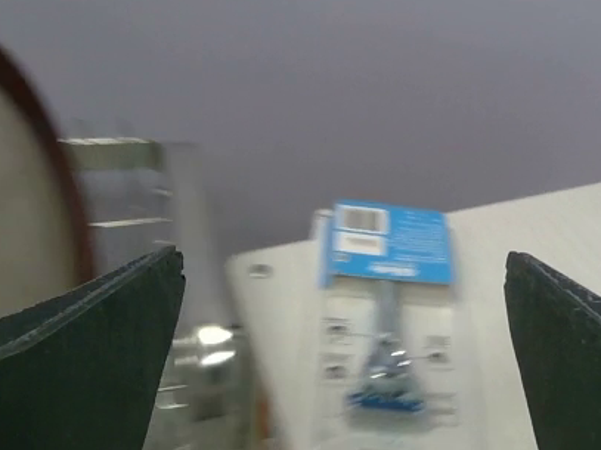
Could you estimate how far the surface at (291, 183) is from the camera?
60.1 cm.
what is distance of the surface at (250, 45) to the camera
47.6 cm.
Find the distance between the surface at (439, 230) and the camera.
39.3 cm.
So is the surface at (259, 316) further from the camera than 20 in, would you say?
No.
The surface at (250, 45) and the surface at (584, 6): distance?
31.8 cm.
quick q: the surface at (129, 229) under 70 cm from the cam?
Yes.
